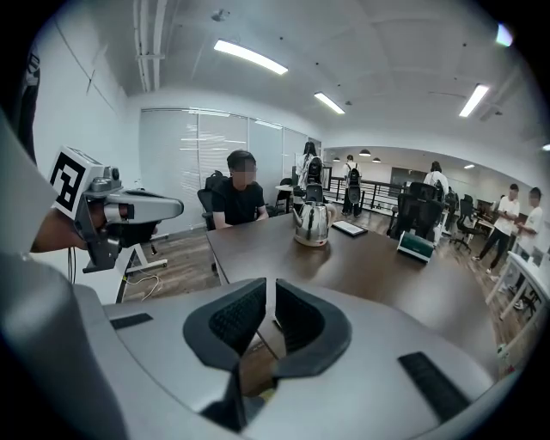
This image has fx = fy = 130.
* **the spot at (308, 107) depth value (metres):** 3.49
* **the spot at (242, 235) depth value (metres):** 0.65
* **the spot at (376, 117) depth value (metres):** 2.80
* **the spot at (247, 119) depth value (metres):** 2.56
